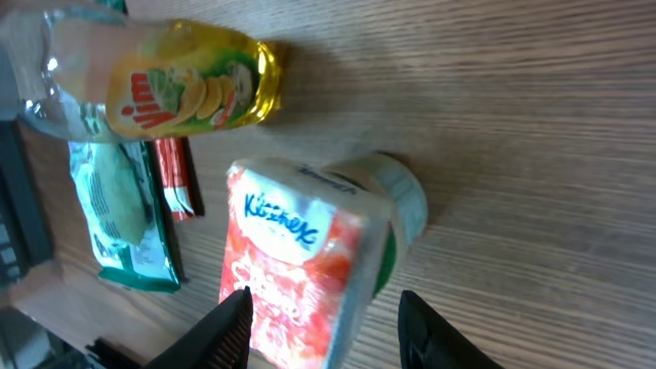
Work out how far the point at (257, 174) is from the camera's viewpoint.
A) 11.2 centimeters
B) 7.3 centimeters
A) 11.2 centimeters

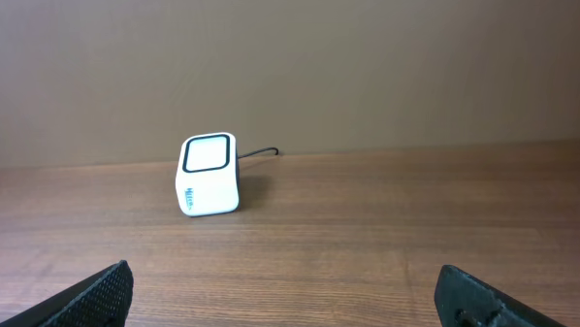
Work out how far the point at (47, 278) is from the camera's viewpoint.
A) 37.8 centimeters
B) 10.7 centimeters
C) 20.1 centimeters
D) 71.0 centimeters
A) 37.8 centimeters

